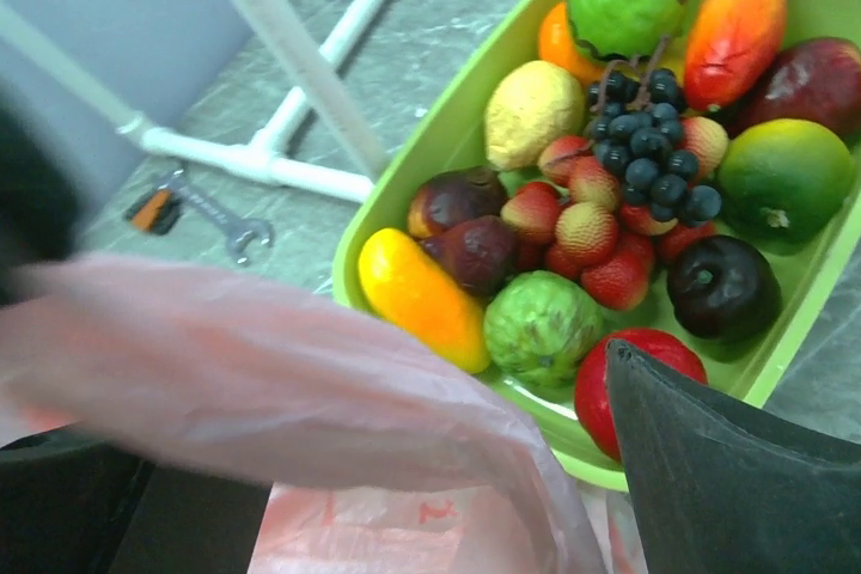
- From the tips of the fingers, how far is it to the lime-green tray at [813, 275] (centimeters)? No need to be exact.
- 22 cm
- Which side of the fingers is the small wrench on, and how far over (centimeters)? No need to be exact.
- Left 22 cm
